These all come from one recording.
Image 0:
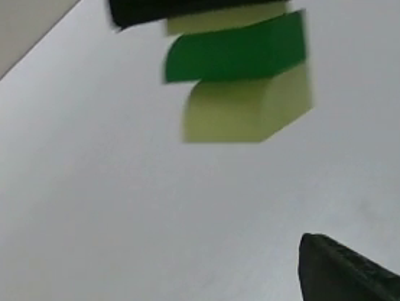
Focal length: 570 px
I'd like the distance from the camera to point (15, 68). 68.3 cm
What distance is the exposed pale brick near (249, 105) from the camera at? 20.0 cm
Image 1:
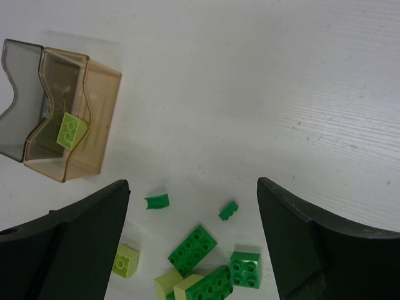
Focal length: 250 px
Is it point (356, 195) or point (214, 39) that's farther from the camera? Point (214, 39)
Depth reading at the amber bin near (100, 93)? 33.3 cm
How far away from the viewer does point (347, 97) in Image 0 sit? 57.4 cm
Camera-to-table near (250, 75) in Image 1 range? 28.2 cm
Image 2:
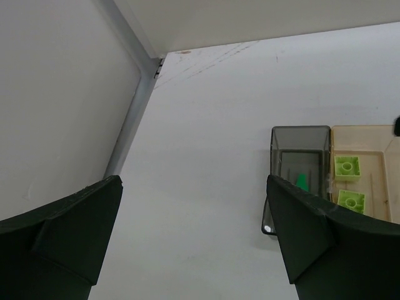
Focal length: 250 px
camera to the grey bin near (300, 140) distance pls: 38.2 cm
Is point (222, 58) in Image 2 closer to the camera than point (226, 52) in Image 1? No
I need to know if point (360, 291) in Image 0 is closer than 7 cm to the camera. No
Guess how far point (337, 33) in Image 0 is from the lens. 62.4 cm
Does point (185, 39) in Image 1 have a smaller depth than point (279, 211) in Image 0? Yes
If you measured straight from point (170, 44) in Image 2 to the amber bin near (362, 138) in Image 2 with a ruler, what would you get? 50.5 cm
